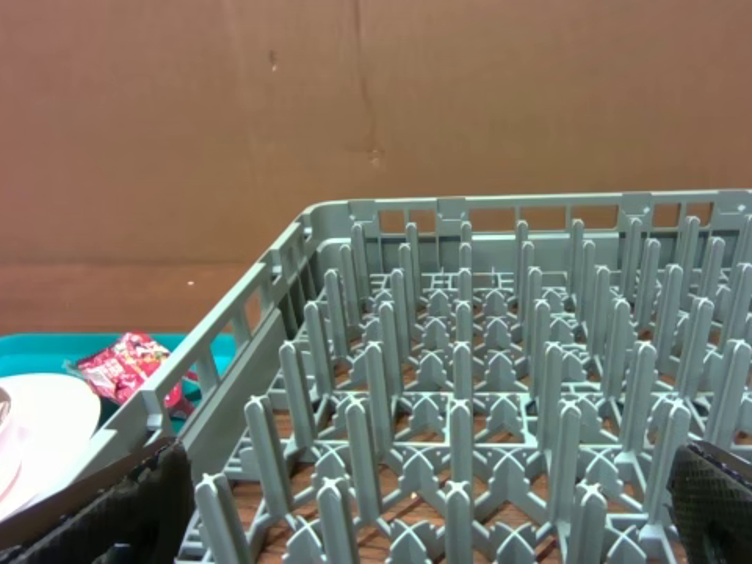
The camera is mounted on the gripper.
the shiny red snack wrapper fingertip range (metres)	0.404
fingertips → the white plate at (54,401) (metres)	0.401
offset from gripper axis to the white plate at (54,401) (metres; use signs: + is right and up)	[-0.283, -0.167]
